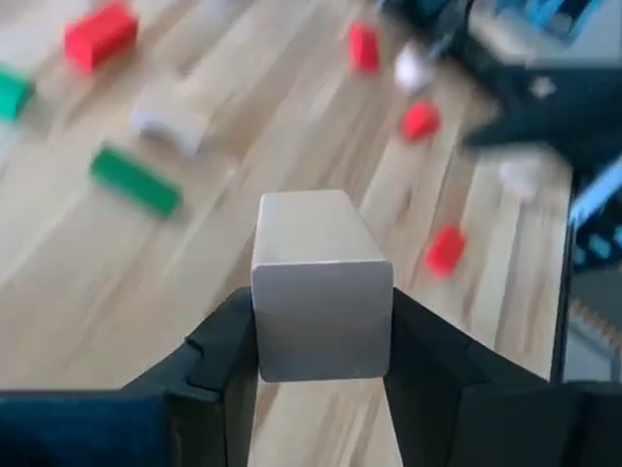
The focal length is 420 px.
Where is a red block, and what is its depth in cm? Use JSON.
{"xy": [446, 251], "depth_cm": 48.8}
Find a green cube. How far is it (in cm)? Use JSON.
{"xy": [5, 90], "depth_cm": 31.9}
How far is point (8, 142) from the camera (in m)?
0.327
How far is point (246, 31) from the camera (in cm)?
47.1
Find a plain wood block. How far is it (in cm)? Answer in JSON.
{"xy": [322, 270], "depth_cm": 8.8}
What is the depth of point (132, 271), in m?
0.337
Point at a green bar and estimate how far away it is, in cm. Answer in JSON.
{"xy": [114, 169], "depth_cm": 34.3}
